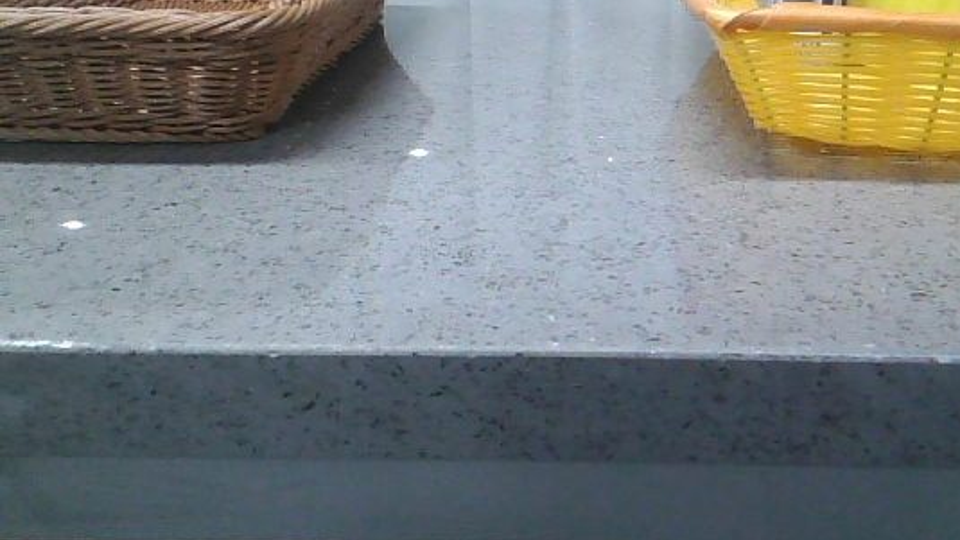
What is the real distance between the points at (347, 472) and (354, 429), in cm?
3.9
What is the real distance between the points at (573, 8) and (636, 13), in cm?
6.1
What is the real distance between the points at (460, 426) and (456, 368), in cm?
2.0
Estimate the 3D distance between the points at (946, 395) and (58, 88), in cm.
36.8
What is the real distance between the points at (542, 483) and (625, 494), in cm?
2.8
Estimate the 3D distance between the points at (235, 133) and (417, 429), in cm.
20.7
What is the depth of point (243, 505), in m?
0.299
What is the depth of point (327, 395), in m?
0.258
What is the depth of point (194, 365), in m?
0.255
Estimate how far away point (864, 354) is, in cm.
25.2
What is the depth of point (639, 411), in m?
0.258
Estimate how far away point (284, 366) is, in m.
0.255
